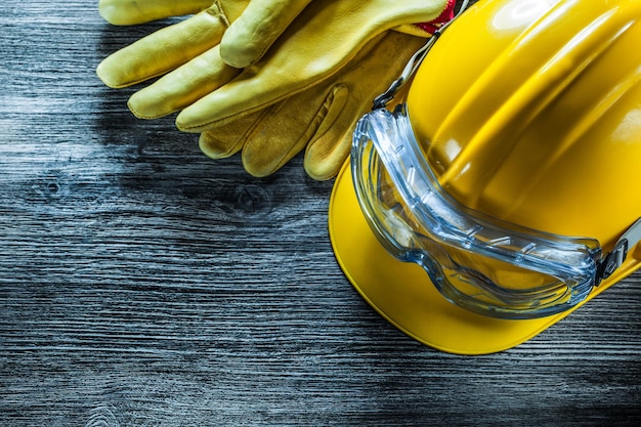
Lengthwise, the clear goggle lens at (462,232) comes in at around 15.0 cm.
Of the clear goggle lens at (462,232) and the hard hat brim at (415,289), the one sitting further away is the hard hat brim.
